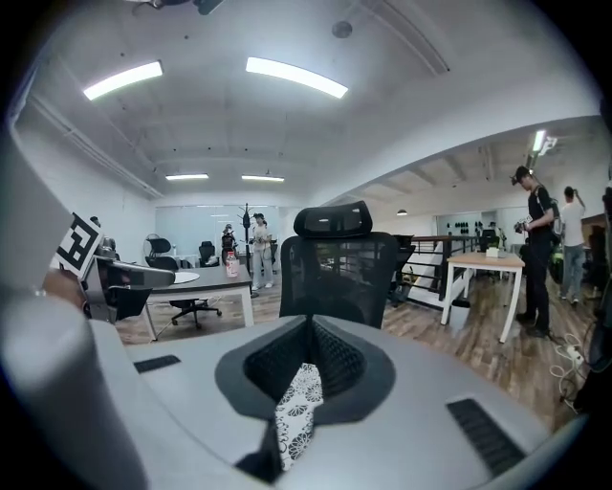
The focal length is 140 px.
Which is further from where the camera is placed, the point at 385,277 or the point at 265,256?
the point at 265,256

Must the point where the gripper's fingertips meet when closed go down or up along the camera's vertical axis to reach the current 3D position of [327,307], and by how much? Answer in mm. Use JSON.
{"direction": "down", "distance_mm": 195}

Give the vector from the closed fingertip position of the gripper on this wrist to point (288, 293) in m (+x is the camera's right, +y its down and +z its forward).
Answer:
(-0.088, 0.169, 0.523)

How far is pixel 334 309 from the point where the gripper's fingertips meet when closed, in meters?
0.472

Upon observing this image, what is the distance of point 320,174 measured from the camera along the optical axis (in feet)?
12.627

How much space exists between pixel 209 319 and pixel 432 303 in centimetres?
290.6

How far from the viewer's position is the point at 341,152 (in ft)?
9.626

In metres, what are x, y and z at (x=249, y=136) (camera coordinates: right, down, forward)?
(-1.394, -2.505, 2.748)

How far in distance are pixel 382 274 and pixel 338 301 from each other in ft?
0.643

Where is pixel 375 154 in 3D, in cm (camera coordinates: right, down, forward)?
(116.3, -158.2, 217.4)

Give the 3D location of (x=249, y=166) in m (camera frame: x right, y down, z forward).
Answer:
(-1.798, -2.343, 3.828)

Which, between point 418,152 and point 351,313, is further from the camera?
point 418,152

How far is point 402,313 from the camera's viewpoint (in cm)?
149.4

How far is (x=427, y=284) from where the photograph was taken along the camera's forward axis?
5.656ft

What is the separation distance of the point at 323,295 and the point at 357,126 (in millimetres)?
3270

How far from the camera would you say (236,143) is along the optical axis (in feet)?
9.456

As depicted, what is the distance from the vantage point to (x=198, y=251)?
3721mm

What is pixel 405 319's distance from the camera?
1.363 meters

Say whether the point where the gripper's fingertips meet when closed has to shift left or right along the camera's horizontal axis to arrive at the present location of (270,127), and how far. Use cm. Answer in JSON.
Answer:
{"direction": "left", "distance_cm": 84.9}

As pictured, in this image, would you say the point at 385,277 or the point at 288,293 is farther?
the point at 288,293

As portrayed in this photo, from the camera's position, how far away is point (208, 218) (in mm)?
3799

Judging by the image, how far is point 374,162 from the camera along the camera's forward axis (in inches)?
87.68

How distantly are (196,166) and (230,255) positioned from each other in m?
4.395

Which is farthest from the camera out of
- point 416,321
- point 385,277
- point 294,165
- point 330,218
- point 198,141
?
point 294,165

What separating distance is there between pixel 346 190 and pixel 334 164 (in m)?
0.856

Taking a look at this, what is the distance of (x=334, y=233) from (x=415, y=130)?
224.6 cm

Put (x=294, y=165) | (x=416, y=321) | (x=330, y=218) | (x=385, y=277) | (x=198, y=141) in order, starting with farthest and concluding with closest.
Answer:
(x=294, y=165) → (x=198, y=141) → (x=416, y=321) → (x=330, y=218) → (x=385, y=277)
